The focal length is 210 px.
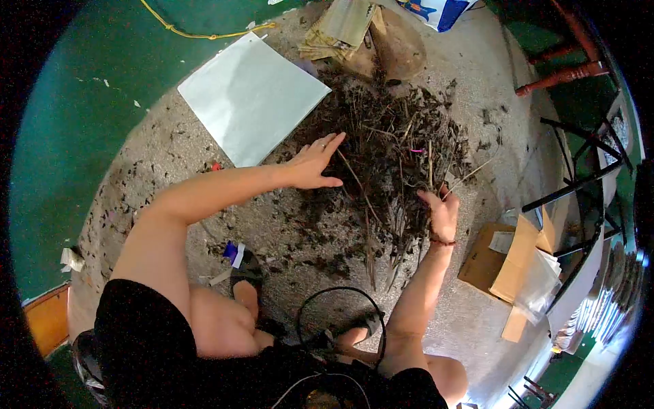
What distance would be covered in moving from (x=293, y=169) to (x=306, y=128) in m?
0.200

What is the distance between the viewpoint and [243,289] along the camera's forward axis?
49.3 cm

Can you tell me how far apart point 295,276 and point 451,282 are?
0.543 metres

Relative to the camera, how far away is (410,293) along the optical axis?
1.150ft

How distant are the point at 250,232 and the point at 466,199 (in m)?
0.717

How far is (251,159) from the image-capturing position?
0.485 m

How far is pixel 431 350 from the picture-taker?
0.659 metres

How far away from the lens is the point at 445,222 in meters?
0.317

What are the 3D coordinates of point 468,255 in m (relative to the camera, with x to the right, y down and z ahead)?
(0.512, 0.162, 0.646)

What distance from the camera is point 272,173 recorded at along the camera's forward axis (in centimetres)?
34.0

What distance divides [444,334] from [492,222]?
0.502 meters

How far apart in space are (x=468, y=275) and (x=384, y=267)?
1.290 ft

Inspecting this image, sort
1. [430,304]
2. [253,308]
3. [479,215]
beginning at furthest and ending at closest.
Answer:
[479,215]
[253,308]
[430,304]

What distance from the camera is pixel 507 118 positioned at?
0.644 metres

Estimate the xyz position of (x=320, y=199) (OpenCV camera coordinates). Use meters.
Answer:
(-0.027, -0.034, 0.546)

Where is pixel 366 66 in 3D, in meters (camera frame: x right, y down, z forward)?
(0.101, -0.417, 0.491)

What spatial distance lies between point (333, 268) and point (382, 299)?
19.9 cm

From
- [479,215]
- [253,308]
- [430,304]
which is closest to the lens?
[430,304]

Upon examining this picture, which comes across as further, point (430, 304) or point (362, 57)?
point (362, 57)

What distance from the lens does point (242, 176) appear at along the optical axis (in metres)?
0.308

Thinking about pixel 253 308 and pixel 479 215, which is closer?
pixel 253 308

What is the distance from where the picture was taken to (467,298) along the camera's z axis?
2.176 ft
